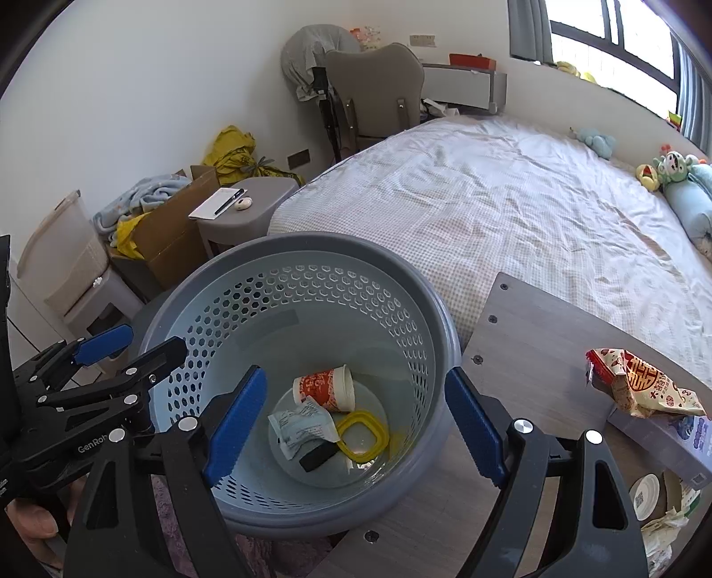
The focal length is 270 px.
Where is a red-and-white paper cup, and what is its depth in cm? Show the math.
Position in the image: (324, 388)
Opposite edges: (295, 401), (354, 387)
Span in the image = sqrt((354 - 295)**2 + (401 - 387)**2) = 61 px
True span ~ 8.8 cm
Distance from the camera = focal length * true span / span in the image = 270 * 8.8 / 61 = 39.0 cm
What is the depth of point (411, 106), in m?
0.948
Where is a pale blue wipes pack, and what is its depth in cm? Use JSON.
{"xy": [303, 429], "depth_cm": 34.0}
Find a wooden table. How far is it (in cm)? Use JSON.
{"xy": [548, 338], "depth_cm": 18.8}
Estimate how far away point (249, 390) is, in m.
0.097
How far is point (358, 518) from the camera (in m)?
0.109
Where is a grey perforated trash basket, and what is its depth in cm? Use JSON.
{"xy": [312, 249], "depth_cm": 27.2}
